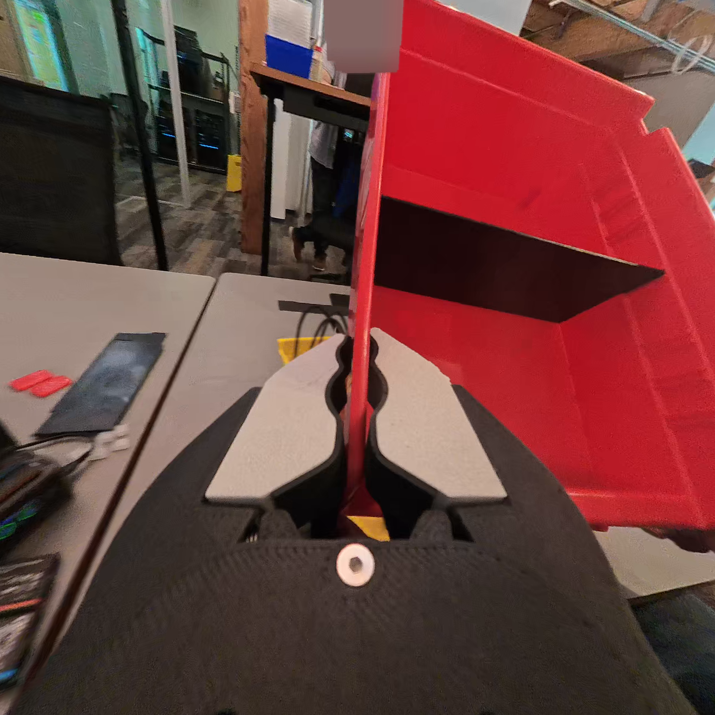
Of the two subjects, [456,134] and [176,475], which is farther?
[456,134]

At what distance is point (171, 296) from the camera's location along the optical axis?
634 mm

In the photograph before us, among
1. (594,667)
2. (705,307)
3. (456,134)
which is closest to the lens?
(594,667)

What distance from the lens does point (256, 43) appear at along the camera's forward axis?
2003 millimetres

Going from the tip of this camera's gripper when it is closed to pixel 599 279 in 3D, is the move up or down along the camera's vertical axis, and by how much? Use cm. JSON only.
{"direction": "up", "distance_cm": 4.2}

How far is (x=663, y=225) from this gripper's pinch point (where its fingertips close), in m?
0.226

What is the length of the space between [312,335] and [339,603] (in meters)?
0.578

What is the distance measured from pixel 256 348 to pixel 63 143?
0.809 metres

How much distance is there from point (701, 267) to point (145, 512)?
0.943ft

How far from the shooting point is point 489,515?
6.0cm

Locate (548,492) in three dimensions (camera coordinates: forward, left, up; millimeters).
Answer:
(64, -41, -29)

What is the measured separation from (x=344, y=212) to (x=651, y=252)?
2294 mm

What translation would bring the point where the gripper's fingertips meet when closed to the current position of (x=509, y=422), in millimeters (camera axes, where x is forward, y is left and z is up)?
(68, -107, -56)

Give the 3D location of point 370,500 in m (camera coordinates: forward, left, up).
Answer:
(0.116, -0.005, -0.055)

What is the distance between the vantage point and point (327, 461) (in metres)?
0.070

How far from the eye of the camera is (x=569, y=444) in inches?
8.40

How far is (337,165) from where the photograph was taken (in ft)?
7.470

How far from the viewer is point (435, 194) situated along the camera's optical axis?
269mm

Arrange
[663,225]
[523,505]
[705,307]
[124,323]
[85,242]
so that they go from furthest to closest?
1. [85,242]
2. [124,323]
3. [663,225]
4. [705,307]
5. [523,505]

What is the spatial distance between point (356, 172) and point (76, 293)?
2.028 m

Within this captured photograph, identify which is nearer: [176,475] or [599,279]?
[176,475]

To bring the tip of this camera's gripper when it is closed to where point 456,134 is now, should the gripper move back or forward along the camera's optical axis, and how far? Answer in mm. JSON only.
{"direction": "forward", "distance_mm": 104}

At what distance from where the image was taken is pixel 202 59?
4847 millimetres

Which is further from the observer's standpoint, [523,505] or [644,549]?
[644,549]

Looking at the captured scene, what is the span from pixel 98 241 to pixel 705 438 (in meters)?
1.180

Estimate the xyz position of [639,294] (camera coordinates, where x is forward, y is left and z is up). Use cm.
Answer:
(20.5, -19.3, 4.3)

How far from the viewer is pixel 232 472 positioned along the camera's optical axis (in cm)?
6.8
